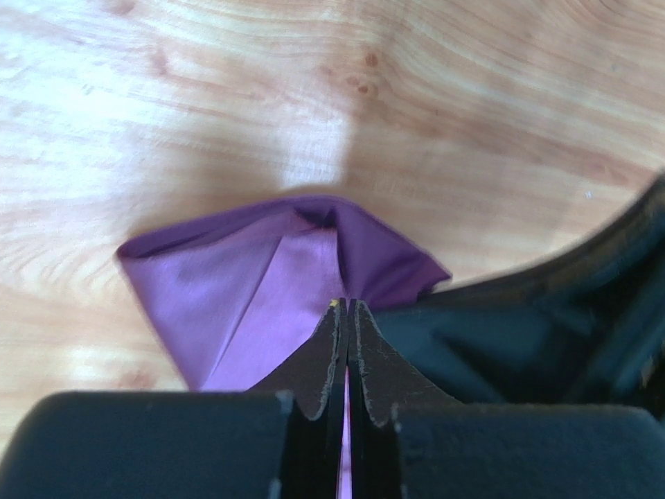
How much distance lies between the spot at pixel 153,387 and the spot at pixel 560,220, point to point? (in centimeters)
22.8

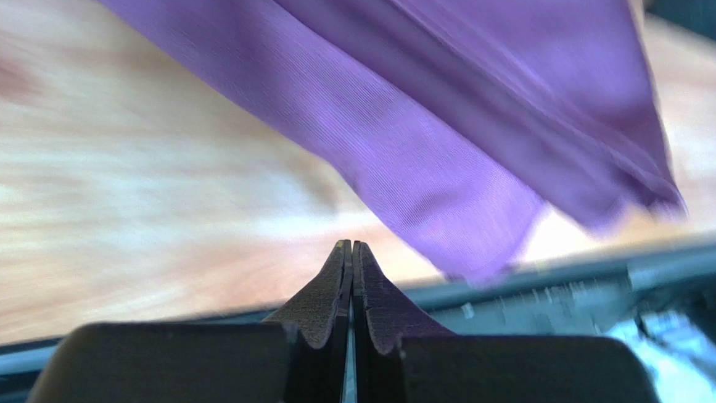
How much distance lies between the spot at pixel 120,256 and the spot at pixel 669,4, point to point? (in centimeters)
19.3

